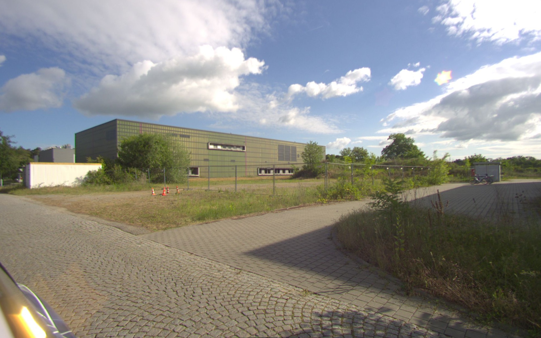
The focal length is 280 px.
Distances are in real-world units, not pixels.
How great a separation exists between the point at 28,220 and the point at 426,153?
8065 cm

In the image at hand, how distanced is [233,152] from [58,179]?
38990 mm

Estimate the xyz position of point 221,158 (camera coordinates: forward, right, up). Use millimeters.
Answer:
(61647, -9883, 1969)

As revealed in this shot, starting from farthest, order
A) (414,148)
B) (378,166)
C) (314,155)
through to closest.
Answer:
(414,148), (378,166), (314,155)

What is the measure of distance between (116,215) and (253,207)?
524cm

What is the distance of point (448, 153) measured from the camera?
102 ft

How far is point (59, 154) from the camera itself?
7508cm

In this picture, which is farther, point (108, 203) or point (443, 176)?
point (443, 176)

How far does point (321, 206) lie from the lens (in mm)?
11753

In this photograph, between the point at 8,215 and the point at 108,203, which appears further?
the point at 108,203

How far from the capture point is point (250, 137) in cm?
6874

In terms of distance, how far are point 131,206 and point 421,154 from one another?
76.3 meters

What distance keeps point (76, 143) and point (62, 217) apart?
2375 inches

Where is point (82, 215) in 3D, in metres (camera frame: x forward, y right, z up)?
(10.72, -7.01, -1.74)

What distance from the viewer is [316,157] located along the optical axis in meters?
58.6

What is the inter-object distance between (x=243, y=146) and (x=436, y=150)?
4284 centimetres

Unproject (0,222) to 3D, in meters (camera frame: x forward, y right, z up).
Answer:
(8.94, -8.45, -1.67)

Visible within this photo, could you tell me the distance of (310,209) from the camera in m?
10.9

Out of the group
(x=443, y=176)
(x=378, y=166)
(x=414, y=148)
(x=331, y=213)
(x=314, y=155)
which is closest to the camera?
(x=331, y=213)

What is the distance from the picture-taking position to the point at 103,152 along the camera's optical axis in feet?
162

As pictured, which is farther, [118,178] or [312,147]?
[312,147]

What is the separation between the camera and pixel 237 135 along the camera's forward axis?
6520 centimetres

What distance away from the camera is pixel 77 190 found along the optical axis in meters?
25.7
